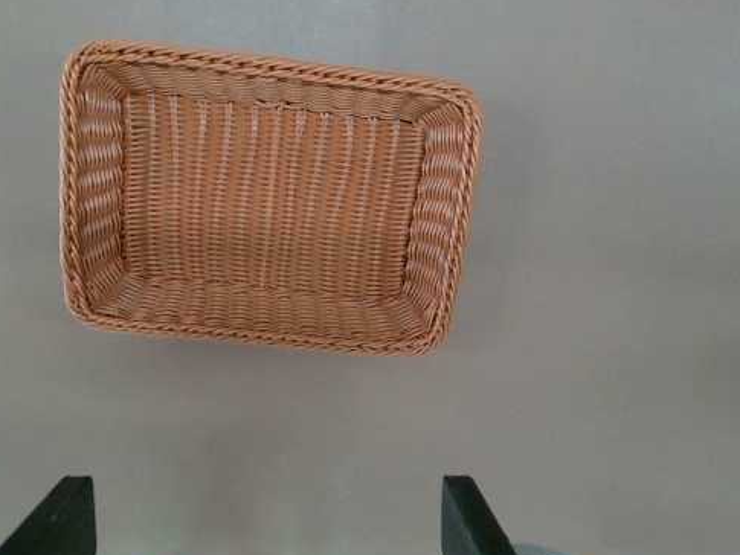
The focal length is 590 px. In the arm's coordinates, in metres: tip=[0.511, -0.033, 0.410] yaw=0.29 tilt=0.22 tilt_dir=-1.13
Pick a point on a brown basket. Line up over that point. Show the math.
Brown basket: at (260, 198)
Spot straight below the gripper: (280, 202)
Gap right in the image ≈ -0.020 m
Gap up in the image ≈ 0.004 m
Image right, in the arm's axes = (cos(yaw), sin(yaw)) = (cos(0.29), sin(0.29)) = (0.958, 0.286)
Image up, in the arm's axes = (-sin(yaw), cos(yaw)) = (-0.286, 0.958)
Move = gap right × image right + gap up × image up = -0.020 × (0.958, 0.286) + 0.004 × (-0.286, 0.958) = (-0.020, -0.002) m
Goal = tip + move = (0.511, -0.033) + (-0.020, -0.002) = (0.491, -0.035) m
Length of the move = √((-0.020)² + (-0.002)²) = 0.02010 m
Lined up before the move (within 0.02 m)? 0.02010 ≥ 0.02, so no
